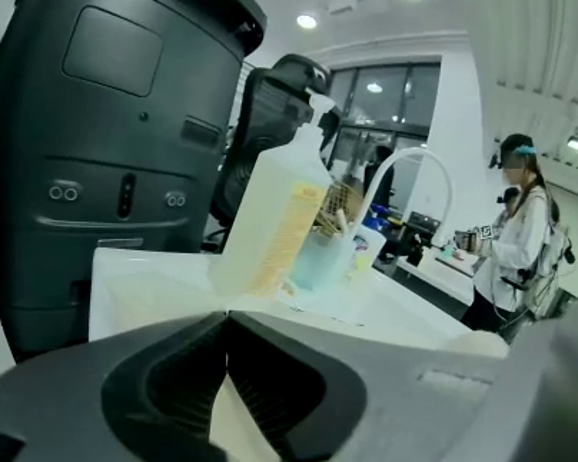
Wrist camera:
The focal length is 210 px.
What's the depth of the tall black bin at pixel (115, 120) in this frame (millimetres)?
241 mm

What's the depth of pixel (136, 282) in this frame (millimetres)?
219 mm

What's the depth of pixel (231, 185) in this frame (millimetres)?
871 mm

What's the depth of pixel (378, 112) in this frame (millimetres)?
4846 mm

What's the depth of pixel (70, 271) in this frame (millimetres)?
268 mm

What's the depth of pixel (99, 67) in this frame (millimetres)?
183 mm

